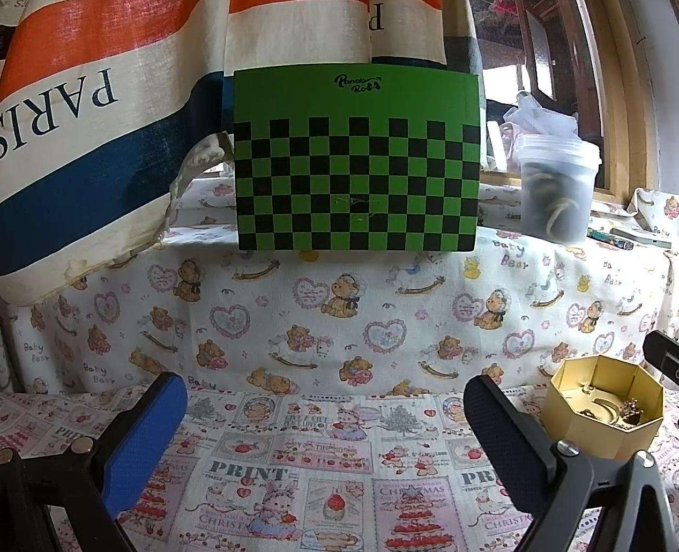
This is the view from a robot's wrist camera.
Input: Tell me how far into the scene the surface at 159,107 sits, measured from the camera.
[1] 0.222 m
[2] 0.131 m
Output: 1
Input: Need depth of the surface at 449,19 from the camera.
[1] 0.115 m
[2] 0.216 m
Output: 2
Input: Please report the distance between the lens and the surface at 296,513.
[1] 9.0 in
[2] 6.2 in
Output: 2
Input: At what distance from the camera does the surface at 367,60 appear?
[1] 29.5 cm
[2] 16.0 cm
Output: 1
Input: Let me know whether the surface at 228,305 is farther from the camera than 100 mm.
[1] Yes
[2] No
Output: 1
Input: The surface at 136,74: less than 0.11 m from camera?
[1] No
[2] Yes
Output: 1
